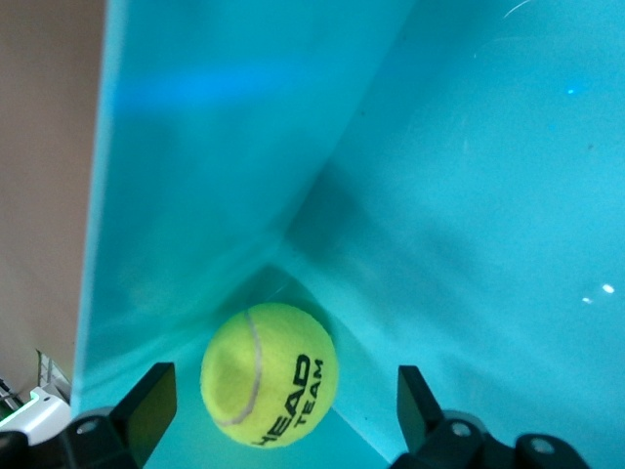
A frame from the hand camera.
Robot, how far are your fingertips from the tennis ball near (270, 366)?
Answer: Approx. 12 mm
